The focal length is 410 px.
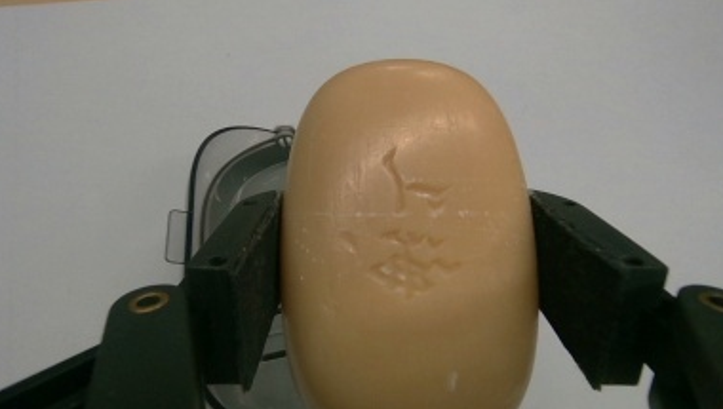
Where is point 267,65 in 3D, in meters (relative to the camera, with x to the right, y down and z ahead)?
(-0.067, -0.099, 0.291)

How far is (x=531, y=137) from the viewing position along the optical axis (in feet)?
0.913

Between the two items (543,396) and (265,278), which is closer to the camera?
(265,278)

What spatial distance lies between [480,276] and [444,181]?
2.0 centimetres

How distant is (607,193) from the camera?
25.9 centimetres

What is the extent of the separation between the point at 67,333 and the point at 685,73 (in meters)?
0.463

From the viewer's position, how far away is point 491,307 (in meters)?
0.077

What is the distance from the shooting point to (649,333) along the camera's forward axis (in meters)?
0.068

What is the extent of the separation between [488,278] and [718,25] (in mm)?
484

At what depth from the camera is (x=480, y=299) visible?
0.252 ft

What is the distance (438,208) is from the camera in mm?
81

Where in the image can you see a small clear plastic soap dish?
(227, 172)

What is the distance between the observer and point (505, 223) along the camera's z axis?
83 millimetres

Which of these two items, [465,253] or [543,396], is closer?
[465,253]

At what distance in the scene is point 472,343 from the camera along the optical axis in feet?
0.247

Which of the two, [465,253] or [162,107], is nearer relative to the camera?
[465,253]

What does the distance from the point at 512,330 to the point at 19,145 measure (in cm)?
27.8

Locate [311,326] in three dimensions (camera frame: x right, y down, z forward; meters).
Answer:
(-0.010, 0.023, 0.079)
